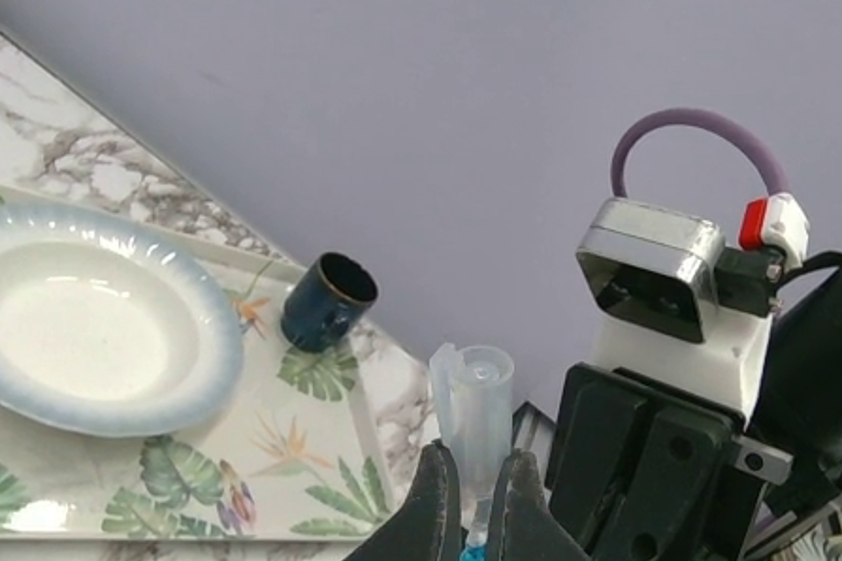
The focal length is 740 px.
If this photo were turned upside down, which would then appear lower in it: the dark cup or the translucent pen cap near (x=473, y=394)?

the dark cup

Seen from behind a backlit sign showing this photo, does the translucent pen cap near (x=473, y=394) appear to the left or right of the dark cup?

left

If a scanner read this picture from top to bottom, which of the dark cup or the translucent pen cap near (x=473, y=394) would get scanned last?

the translucent pen cap

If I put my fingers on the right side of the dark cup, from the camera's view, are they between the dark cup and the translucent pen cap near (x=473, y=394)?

yes

